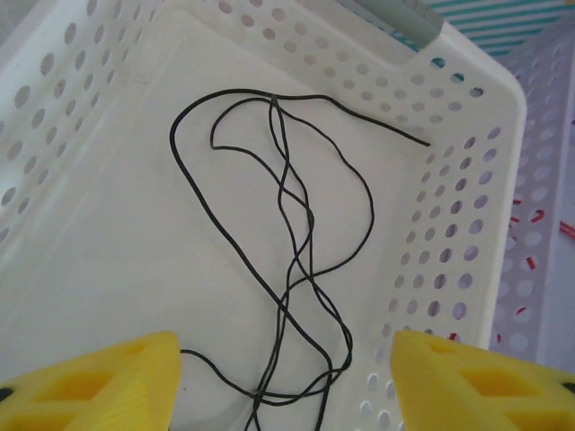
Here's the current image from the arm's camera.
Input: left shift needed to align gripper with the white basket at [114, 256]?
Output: yes
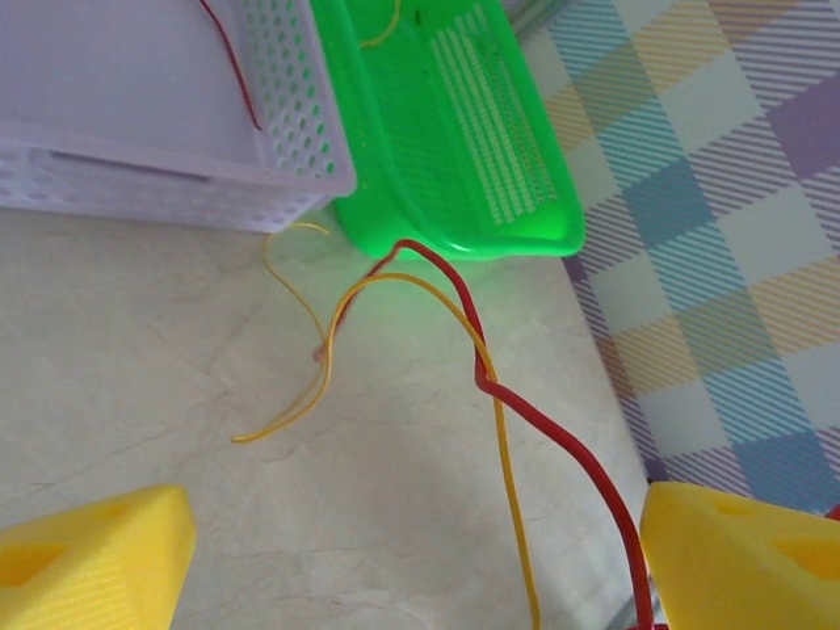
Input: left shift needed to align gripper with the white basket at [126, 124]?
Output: yes
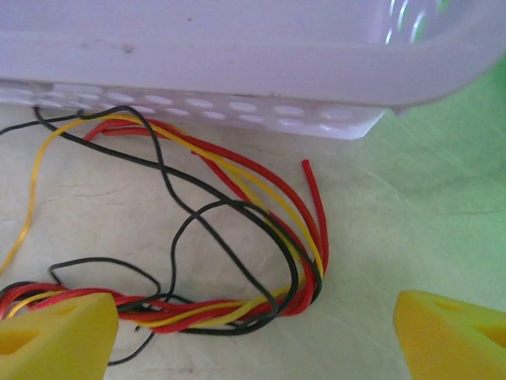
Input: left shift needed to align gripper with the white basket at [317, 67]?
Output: no
